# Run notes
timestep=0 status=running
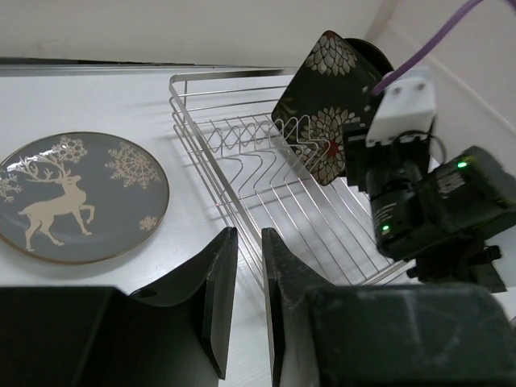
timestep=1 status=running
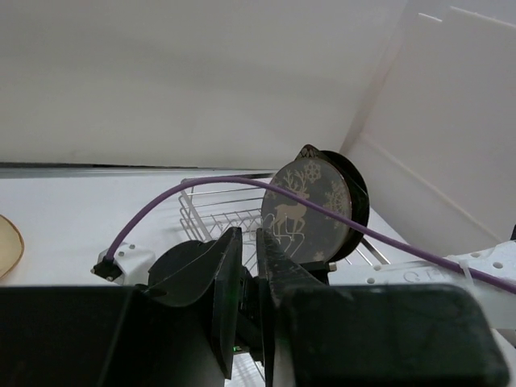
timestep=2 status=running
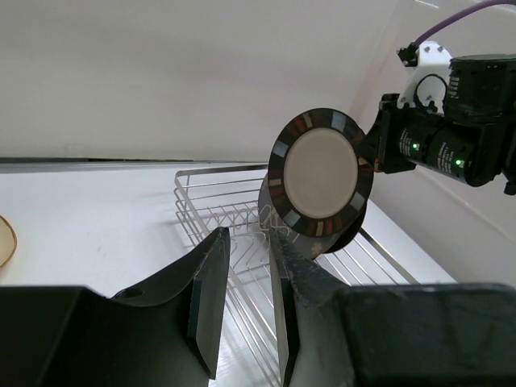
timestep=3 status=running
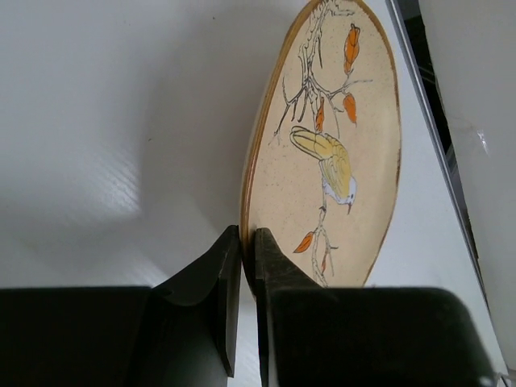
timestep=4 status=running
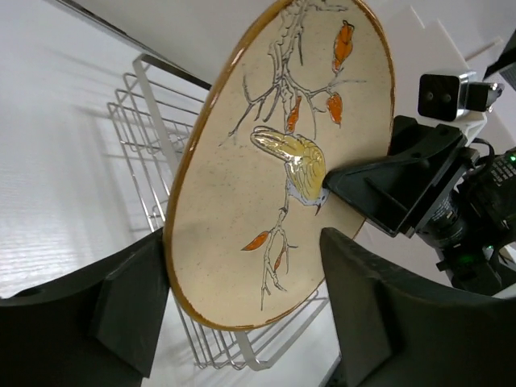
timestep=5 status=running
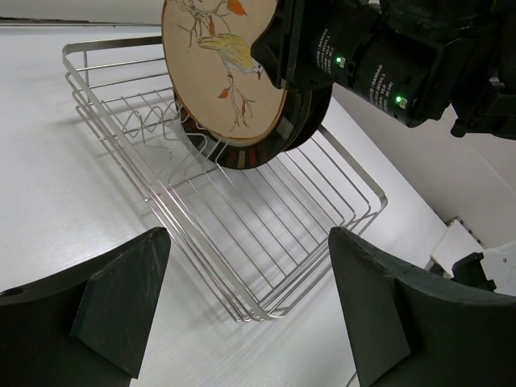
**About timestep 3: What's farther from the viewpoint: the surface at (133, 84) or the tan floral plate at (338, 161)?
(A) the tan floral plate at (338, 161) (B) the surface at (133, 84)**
A

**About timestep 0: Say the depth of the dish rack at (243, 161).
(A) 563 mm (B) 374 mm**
A

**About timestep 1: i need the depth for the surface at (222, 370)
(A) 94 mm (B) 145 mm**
A

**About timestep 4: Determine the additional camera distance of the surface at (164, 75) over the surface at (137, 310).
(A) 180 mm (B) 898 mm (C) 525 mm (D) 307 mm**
C

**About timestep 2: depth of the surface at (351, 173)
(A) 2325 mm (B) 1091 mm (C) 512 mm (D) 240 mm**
C

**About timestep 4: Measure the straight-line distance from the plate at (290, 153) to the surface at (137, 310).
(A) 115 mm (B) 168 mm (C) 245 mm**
A

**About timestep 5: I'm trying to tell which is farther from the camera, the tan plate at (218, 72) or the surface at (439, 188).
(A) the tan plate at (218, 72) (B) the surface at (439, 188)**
B

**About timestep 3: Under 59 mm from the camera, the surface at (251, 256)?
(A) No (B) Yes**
A

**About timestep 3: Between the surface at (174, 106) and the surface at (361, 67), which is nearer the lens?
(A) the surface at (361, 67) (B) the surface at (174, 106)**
B

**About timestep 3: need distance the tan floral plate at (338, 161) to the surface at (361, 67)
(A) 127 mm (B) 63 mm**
B

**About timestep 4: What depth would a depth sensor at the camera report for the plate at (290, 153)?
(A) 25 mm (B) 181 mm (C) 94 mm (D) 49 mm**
B

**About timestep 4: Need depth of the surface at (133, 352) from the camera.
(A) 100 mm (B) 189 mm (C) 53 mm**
A

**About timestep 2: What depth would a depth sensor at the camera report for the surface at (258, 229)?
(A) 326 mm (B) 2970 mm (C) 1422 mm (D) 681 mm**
D

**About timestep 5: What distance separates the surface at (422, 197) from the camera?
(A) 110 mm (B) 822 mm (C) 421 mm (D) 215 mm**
B

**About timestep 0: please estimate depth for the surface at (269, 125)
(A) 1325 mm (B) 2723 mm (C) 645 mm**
C

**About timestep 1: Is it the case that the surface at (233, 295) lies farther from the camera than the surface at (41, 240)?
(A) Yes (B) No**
B

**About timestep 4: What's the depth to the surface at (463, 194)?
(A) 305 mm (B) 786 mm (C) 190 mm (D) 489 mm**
A

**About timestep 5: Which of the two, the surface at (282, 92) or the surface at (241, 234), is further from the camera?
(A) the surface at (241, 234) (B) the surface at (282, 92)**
A

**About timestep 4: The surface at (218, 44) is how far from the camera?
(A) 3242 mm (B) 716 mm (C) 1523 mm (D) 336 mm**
B

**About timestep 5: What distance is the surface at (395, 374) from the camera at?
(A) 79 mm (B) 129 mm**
A

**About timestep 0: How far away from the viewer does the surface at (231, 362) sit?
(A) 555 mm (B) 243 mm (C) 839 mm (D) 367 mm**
D

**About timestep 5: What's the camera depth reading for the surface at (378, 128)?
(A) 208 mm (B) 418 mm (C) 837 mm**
C

